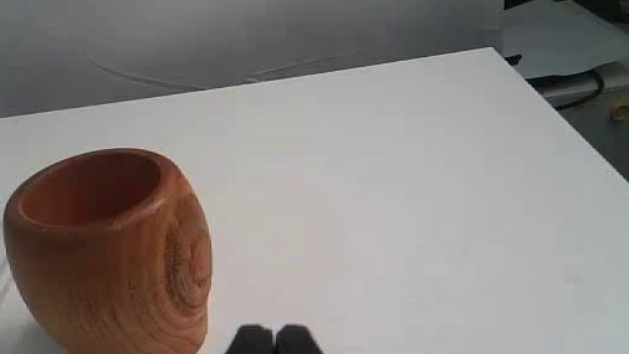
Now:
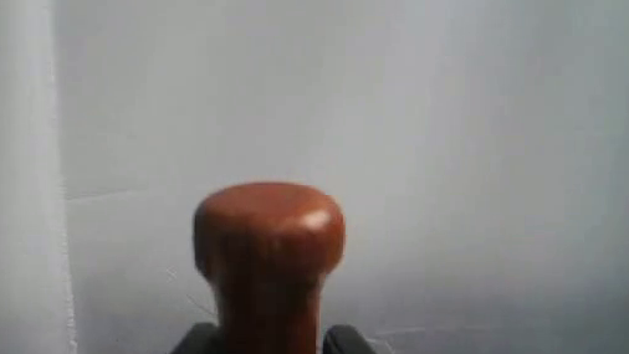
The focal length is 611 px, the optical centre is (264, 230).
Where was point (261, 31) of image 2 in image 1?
out of view
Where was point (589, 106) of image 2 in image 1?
out of view
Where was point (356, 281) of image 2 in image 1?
[230, 25]
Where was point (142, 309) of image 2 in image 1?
[44, 76]
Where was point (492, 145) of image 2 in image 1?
out of view
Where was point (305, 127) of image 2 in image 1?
out of view
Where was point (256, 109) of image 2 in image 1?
out of view
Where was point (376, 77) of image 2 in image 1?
out of view
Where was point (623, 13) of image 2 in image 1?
out of view
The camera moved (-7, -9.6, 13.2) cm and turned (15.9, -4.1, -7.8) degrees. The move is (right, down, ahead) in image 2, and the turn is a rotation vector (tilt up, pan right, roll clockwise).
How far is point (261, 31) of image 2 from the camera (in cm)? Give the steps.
Same point in image 1: out of view, so can't triangulate
Estimated depth ≈ 58.4 cm
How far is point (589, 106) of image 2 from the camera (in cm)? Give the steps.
Same point in image 1: out of view, so can't triangulate
Estimated depth ≈ 62.5 cm
